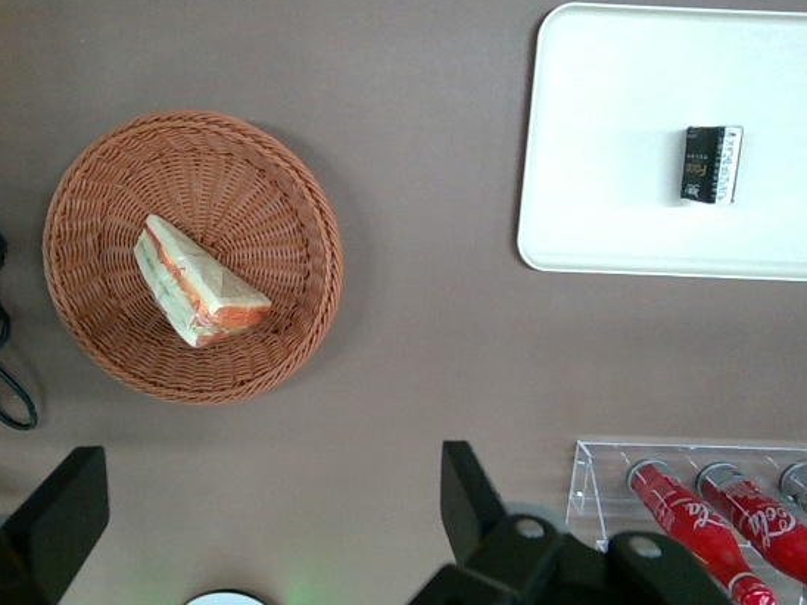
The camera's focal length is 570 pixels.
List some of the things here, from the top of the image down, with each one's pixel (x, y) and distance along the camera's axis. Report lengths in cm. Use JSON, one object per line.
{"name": "small black box", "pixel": [712, 153], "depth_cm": 53.8}
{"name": "round wicker basket", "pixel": [224, 181], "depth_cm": 57.8}
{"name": "wrapped sandwich", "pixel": [205, 302], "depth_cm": 49.7}
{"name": "red cola bottle", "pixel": [681, 514], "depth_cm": 57.7}

